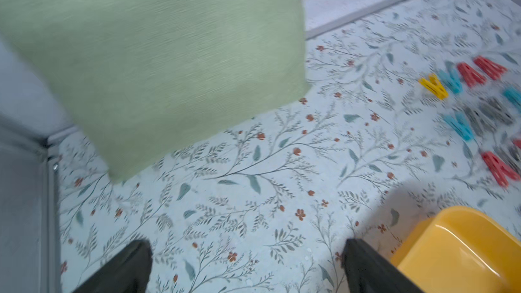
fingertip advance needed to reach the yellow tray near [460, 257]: 0.14 metres
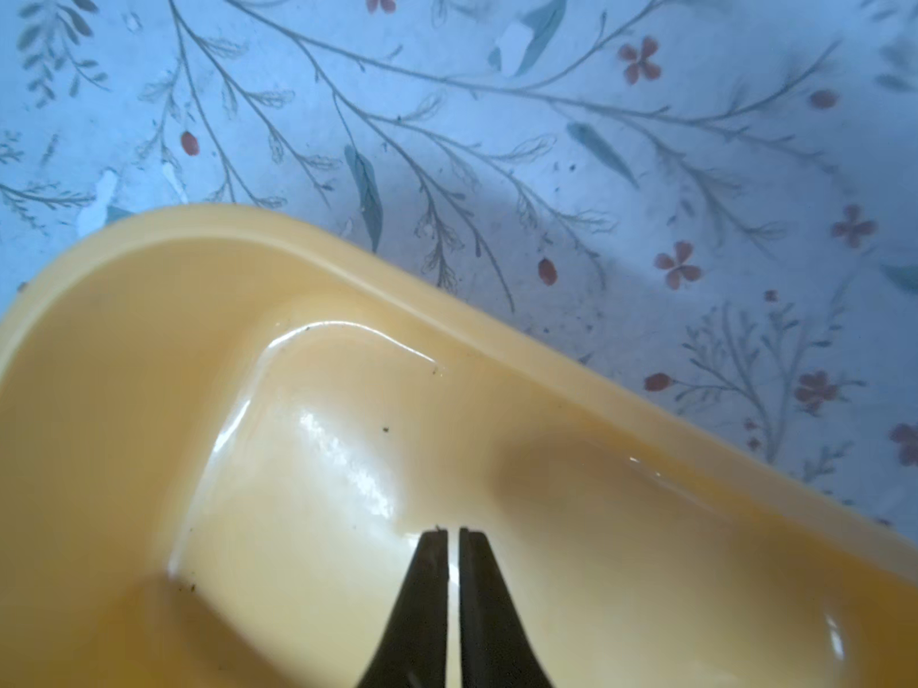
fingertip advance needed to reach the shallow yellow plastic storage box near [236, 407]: 0.04 metres
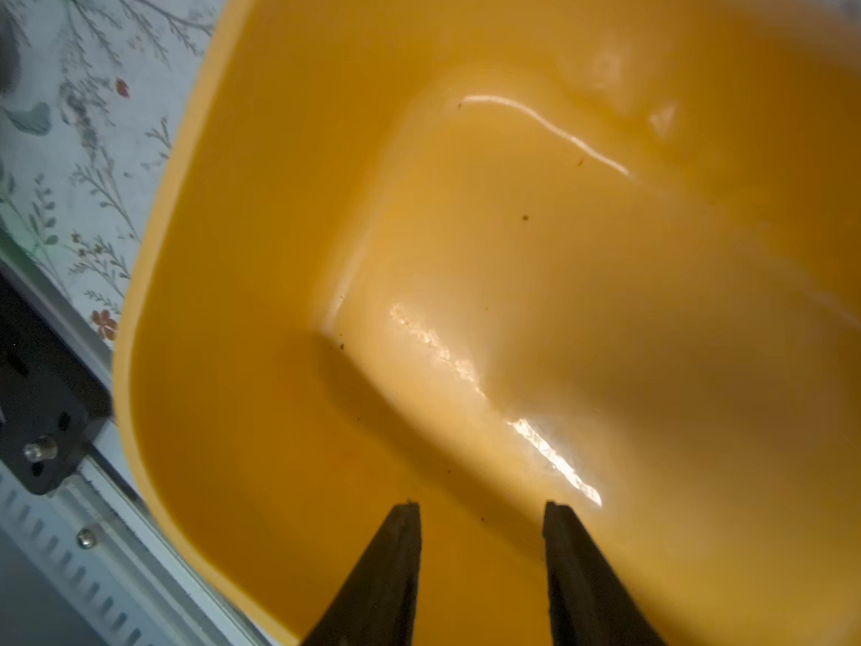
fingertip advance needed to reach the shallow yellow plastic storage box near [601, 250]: 0.06 metres
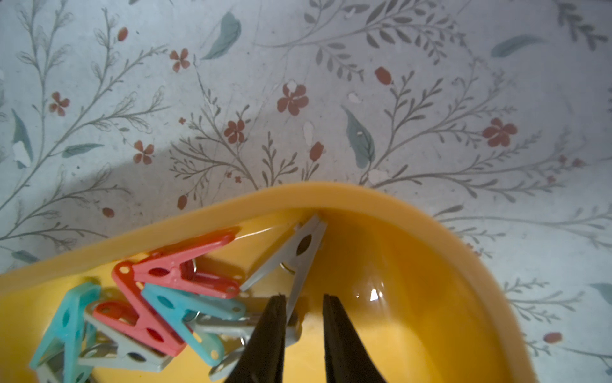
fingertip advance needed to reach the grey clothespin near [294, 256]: 0.02 metres
